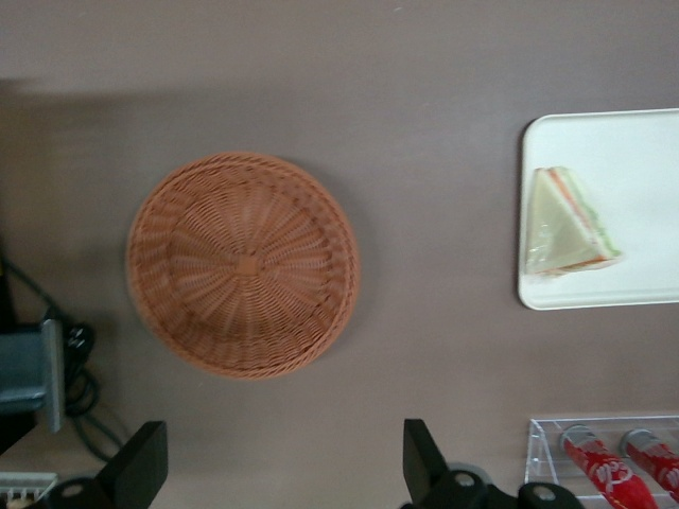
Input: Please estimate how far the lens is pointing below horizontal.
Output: 80 deg
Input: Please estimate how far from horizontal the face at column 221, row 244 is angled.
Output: 4 deg
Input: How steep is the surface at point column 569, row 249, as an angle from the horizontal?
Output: 78 deg
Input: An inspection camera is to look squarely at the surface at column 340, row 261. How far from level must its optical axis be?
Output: 35 deg
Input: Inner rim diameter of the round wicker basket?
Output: 10.8 inches
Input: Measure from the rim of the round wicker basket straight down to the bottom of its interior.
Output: 1.7 inches
